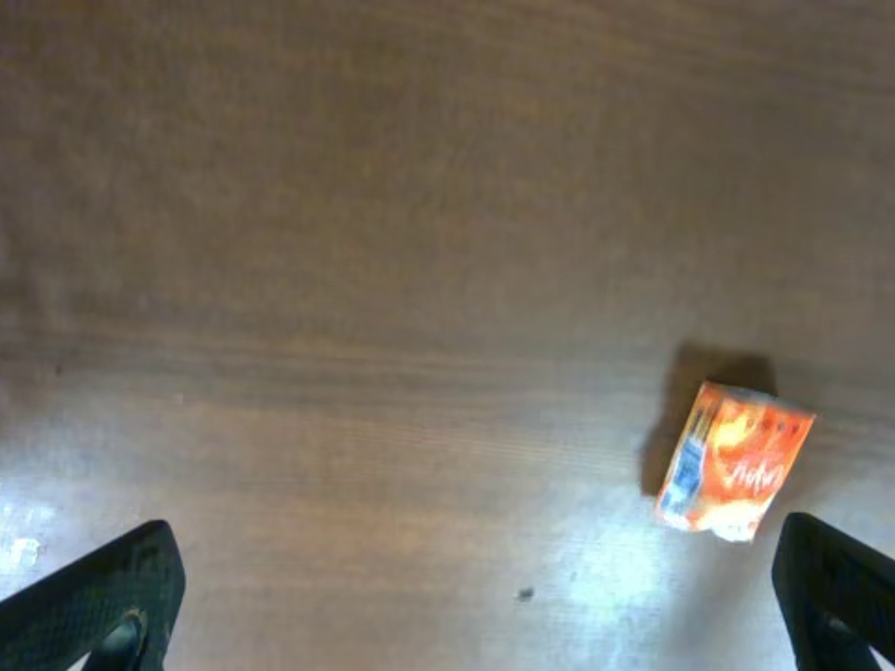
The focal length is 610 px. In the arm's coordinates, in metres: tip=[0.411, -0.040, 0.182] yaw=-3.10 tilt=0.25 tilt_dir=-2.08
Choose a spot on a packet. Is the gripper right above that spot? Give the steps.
Packet: pixel (737, 459)
Spot straight below the gripper: (426, 308)
Error right in the picture ≈ 0.147 m
Error up in the picture ≈ -0.070 m
Picture right, in the arm's axes = (cos(yaw), sin(yaw)) = (cos(-3.10), sin(-3.10)) = (-0.999, -0.042)
Picture up, in the arm's axes = (-sin(yaw), cos(yaw)) = (0.042, -0.999)
Move = error right · picture right + error up · picture up = 0.147 · (-0.999, -0.042) + (-0.070) · (0.042, -0.999) = (-0.150, 0.064) m
Goal = tip + move = (0.411, -0.040) + (-0.150, 0.064) = (0.261, 0.024) m
Distance to move = √((-0.150)² + 0.064²) = 0.163 m
Lined up (within 0.02 m)? 0.163 ≥ 0.02, so no
